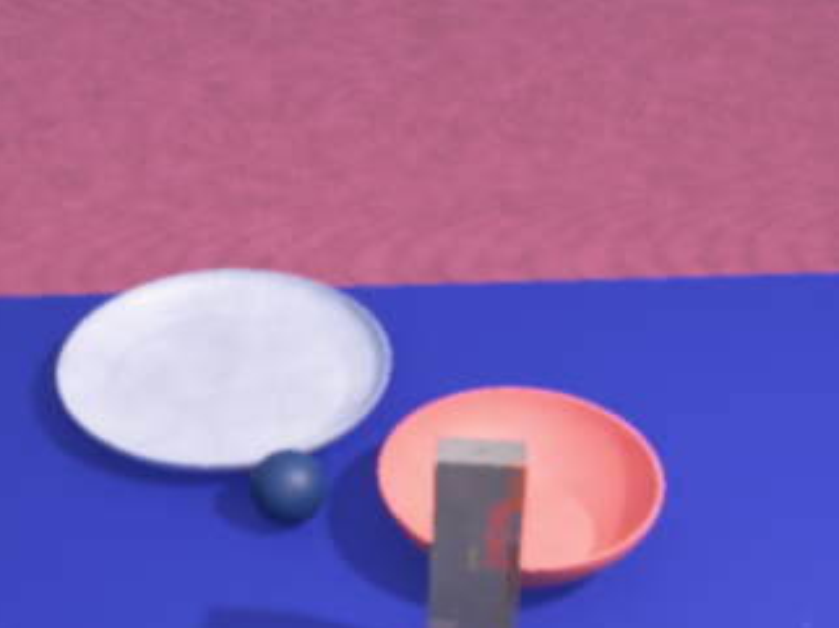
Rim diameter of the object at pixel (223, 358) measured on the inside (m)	0.20 m
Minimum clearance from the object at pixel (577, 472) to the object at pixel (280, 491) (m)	0.03 m
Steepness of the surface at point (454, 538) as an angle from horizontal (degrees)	90 degrees
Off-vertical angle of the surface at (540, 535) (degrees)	90 degrees
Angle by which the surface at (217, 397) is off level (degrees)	0 degrees
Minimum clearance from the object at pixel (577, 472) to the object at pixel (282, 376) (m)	0.04 m
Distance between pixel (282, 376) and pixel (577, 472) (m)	0.20 m
